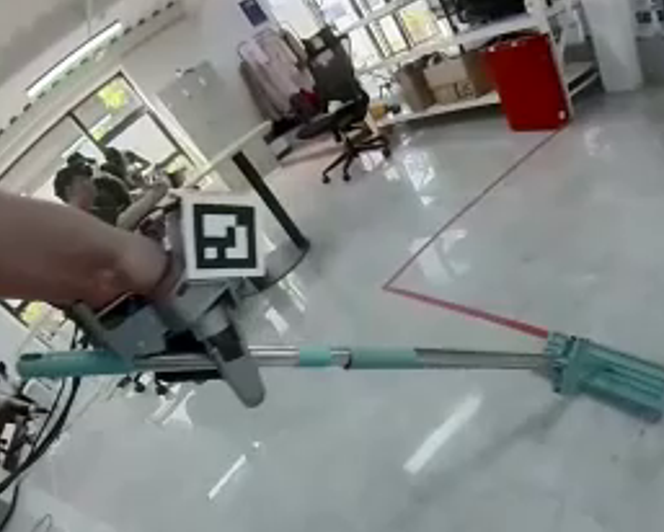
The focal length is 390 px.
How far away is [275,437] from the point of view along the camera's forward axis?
3.964 ft

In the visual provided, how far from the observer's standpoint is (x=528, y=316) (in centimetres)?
102.9

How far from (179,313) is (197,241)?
0.06 meters

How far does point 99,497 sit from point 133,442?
0.33 m

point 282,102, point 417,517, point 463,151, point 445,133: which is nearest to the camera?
point 417,517

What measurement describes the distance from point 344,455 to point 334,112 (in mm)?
2634

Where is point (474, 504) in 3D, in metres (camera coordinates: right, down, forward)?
(0.296, 0.483, 0.665)

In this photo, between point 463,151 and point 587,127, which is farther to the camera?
point 463,151

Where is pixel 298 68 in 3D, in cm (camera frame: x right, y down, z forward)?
(-51.1, -285.4, 588.4)

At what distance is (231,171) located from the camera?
5282 mm

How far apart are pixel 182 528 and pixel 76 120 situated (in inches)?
222.19

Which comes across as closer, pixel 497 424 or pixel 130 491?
pixel 497 424

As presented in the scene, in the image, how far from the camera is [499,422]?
2.627 ft

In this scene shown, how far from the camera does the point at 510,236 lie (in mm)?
1399

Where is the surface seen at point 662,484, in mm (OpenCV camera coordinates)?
(617, 351, 484)

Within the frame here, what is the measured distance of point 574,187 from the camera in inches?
57.30

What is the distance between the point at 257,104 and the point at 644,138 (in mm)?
5128

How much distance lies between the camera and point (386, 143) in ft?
10.40

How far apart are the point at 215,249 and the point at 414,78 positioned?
292.1 centimetres

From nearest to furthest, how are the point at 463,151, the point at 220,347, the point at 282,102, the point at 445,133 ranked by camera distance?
the point at 220,347, the point at 463,151, the point at 445,133, the point at 282,102

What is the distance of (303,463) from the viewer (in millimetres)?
1041

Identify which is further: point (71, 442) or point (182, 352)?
point (71, 442)

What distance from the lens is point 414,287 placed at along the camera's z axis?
1447 millimetres
